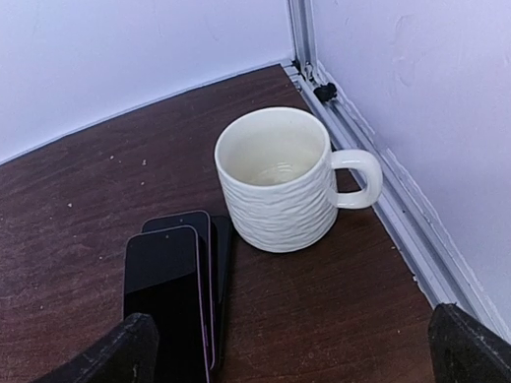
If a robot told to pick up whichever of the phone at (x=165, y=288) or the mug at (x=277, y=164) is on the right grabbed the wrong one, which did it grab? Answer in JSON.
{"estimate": "the phone"}
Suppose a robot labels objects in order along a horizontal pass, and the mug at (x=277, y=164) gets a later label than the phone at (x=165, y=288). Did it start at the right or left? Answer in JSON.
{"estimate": "left"}
